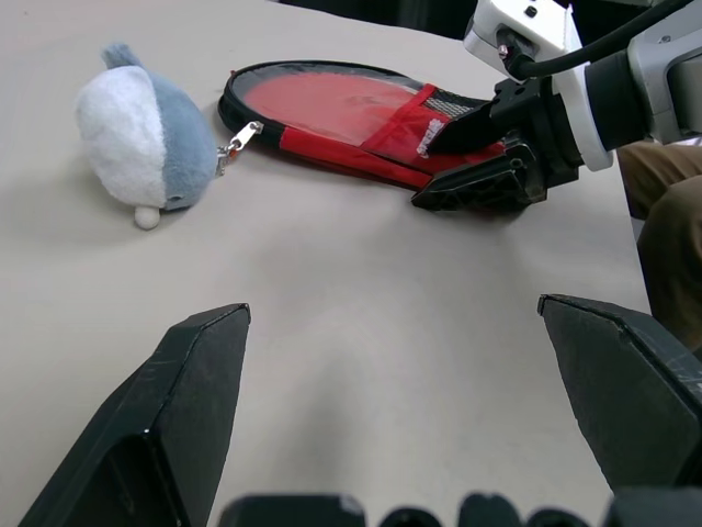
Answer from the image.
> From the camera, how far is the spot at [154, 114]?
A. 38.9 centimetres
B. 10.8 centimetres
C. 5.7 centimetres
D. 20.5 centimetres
D.
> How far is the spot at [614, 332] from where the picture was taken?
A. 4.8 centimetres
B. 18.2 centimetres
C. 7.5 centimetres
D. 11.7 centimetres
C.
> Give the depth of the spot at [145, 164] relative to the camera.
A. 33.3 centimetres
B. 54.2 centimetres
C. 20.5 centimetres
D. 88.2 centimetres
C.
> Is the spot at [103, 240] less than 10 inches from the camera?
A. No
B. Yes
B.
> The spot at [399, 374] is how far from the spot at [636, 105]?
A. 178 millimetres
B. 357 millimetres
A.
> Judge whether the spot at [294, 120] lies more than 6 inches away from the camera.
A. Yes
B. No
A.
